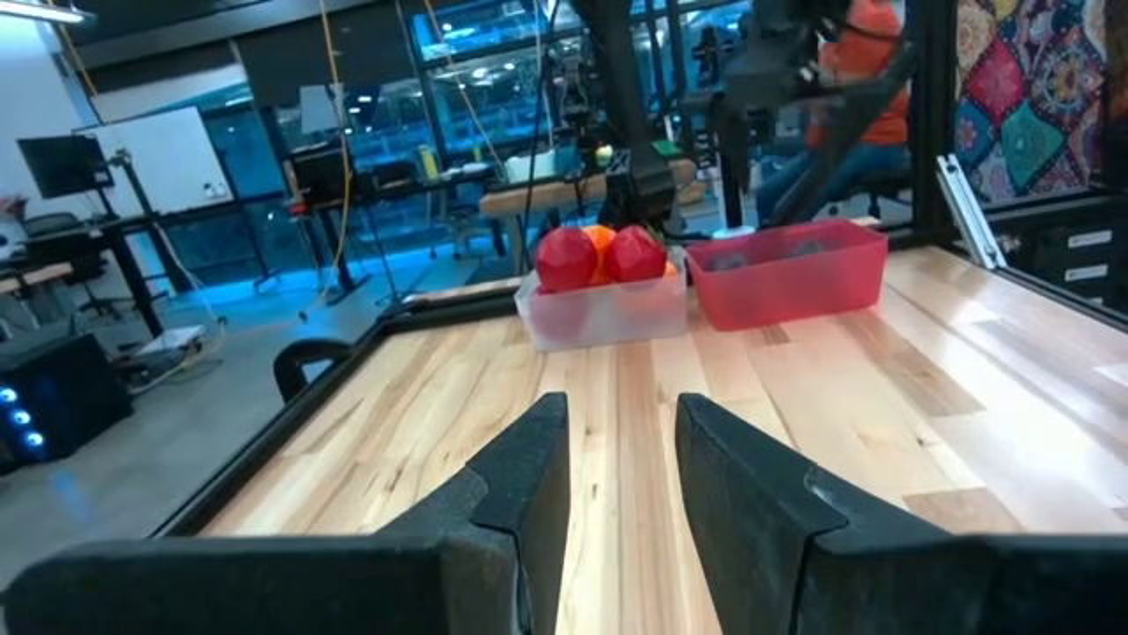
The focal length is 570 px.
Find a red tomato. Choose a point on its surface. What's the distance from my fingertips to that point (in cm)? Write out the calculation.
Where the fingertips would meet: at (622, 423), depth ≈ 11.0 cm
Red tomato: at (566, 253), depth ≈ 58.0 cm
Forward = object depth - fingertip depth = 58.0 - 11.0 = 47.0 cm
Right of the fingertips ≈ -1.3 cm
Down from the fingertips ≈ -9.0 cm
Straight-line distance = √(forward² + right² + down²) = √(47.0² + (-1.3)² + (-9.0)²) = 47.9 cm
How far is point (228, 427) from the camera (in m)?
2.606
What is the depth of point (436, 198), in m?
3.714
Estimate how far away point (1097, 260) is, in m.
0.677
